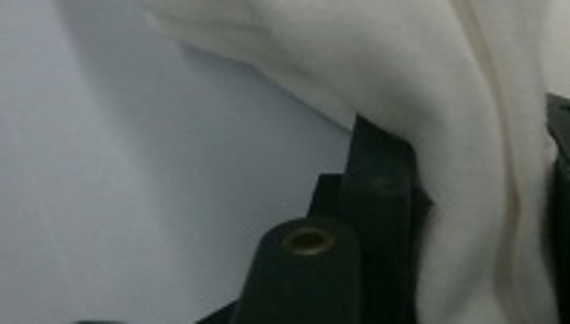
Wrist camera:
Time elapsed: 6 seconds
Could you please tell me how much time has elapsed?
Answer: 6 seconds
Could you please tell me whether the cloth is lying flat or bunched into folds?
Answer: The cloth is bunched into folds.
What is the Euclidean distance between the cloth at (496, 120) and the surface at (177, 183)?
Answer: About 61 mm apart.
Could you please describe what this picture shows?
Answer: A pale, cream-white cloth hangs in folds against dark gripper parts, with a plain light grey surface behind them.
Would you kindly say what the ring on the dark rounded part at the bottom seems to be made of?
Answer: It seems to be made of brass-coloured metal.
